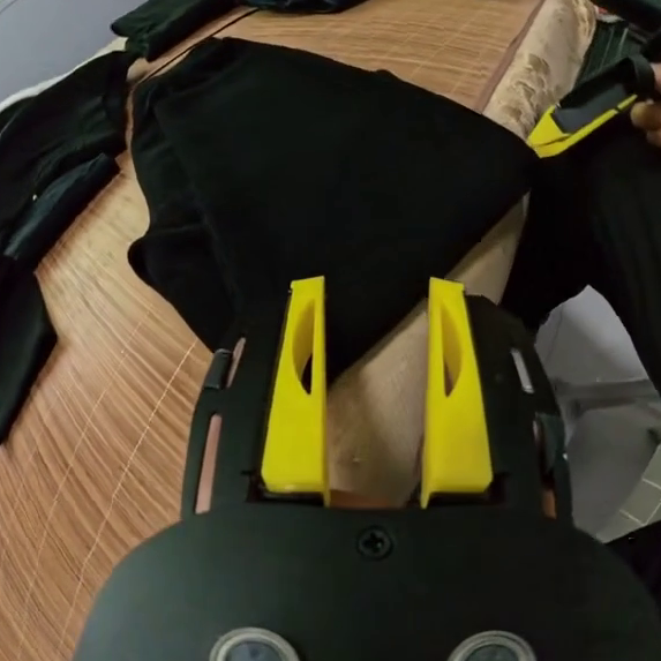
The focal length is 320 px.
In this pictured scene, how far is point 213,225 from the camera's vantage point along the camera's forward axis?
0.33 meters

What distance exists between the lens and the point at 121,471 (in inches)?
11.72

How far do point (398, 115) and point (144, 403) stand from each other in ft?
1.39

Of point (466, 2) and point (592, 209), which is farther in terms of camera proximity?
point (466, 2)

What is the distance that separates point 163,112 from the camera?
461 mm

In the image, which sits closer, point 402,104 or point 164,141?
point 402,104

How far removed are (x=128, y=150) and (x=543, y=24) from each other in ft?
3.31

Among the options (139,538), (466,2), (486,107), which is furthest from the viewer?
(466,2)

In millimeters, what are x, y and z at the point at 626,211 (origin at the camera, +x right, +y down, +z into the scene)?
(346, -131, 262)

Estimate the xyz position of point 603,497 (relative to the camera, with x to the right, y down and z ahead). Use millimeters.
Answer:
(797, 546, 697)

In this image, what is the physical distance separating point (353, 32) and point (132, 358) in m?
0.78

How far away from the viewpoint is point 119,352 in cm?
34.7

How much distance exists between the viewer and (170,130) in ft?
1.43

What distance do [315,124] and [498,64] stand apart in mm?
390

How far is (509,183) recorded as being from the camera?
10.65 inches

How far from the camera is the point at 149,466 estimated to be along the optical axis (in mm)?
293

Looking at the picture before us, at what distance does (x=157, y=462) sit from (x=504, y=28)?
98.8 centimetres

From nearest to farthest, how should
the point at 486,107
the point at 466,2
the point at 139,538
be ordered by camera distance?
the point at 139,538 < the point at 486,107 < the point at 466,2

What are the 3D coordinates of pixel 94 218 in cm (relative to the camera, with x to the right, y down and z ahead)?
(-41.8, -17.7, 46.5)

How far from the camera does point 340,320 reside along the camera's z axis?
0.27 meters

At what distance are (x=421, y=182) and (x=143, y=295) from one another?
0.34 meters

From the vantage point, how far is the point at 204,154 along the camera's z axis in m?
0.38

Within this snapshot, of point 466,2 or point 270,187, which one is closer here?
point 270,187
